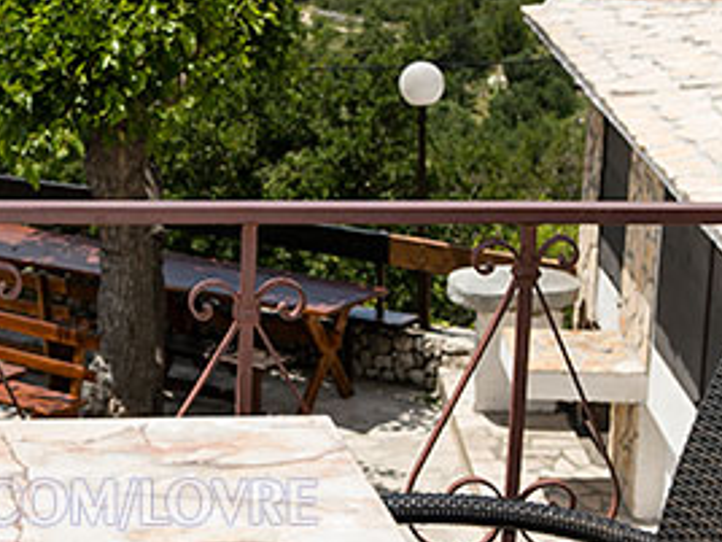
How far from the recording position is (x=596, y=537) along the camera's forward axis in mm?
2796

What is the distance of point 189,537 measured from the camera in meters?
2.40

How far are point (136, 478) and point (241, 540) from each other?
23cm

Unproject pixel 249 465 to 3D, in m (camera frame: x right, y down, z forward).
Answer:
(-0.16, 0.27, 2.66)

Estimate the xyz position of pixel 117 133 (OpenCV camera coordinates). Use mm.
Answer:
(-1479, -835, 11535)

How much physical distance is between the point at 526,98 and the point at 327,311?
18.5m

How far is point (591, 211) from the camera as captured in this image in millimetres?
3320

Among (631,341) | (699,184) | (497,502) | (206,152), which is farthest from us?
(206,152)

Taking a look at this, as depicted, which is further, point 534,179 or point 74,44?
point 534,179

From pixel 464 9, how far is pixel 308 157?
12.6m

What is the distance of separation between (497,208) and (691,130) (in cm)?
838

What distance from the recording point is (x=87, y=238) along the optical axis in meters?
13.5

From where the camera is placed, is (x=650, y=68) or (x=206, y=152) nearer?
(x=650, y=68)

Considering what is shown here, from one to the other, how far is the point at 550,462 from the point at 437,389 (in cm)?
86

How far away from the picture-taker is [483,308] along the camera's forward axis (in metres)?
10.6

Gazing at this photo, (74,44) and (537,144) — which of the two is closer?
(74,44)

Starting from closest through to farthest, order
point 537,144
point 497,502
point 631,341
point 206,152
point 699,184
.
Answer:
point 497,502 → point 699,184 → point 631,341 → point 206,152 → point 537,144

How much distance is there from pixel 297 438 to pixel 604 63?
34.9 ft

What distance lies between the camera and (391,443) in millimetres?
11180

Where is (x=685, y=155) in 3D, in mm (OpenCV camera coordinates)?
(1813, -655, 11004)

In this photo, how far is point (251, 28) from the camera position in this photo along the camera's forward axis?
38.0ft

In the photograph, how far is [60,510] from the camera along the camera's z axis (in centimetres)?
245

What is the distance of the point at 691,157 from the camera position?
10944 millimetres
